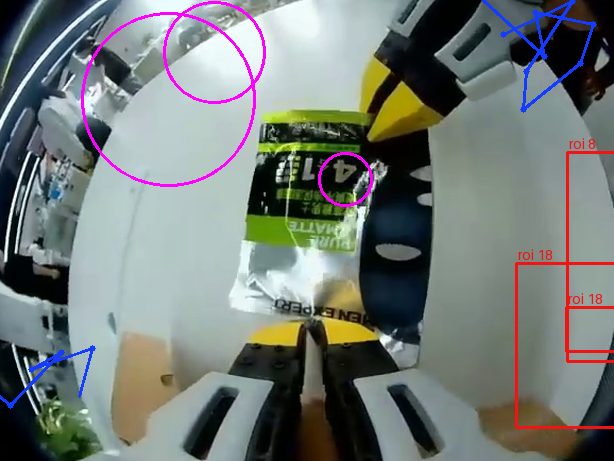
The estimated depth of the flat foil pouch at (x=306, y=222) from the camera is 14 centimetres.
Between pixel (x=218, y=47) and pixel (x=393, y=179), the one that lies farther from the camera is pixel (x=218, y=47).
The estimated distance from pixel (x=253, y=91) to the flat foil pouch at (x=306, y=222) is 18 centimetres.
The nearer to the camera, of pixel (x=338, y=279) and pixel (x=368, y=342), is pixel (x=368, y=342).
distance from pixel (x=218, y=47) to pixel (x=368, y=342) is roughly 55 centimetres
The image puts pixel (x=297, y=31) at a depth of 23 centimetres.
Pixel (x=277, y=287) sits 14 centimetres from the camera.
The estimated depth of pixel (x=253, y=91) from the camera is 21 centimetres.
